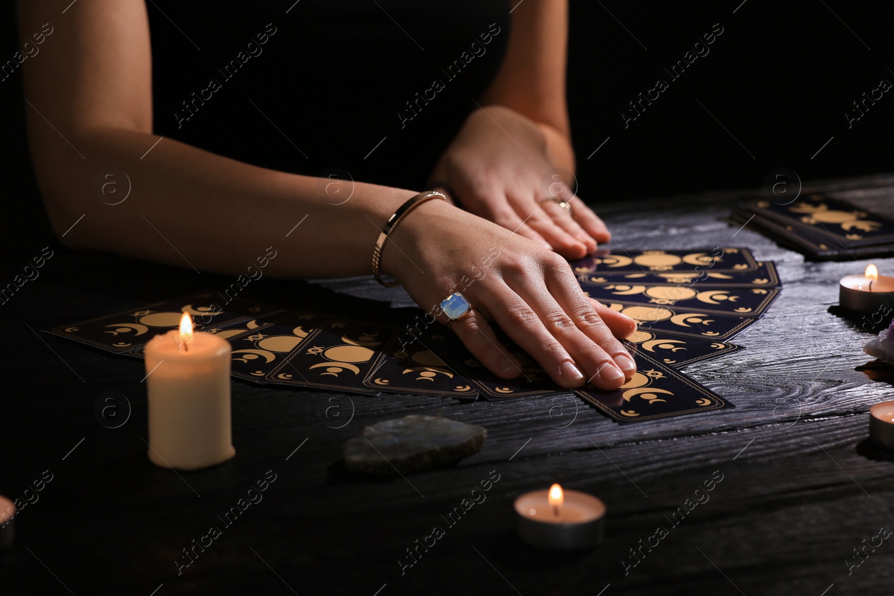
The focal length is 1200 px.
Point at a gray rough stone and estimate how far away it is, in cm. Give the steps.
Pixel: (411, 444)
Endpoints: (343, 453), (486, 435)
Size in pixels = √((486 − 343)² + (453 − 435)²) = 144 px
Real size ≈ 6.3 cm
Distance = focal length × real size ÷ size in pixels = 1200 × 6.3 ÷ 144 = 52.5 cm
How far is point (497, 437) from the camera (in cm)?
53.9
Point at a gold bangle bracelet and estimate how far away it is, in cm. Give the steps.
Pixel: (391, 227)
Endpoints: (373, 274), (421, 192)
Size in pixels = √((421 − 373)² + (274 − 192)²) = 95 px
Real size ≈ 5.5 cm
Distance = focal length × real size ÷ size in pixels = 1200 × 5.5 ÷ 95 = 69.5 cm
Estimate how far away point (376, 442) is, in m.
0.520
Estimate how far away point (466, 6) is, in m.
0.940
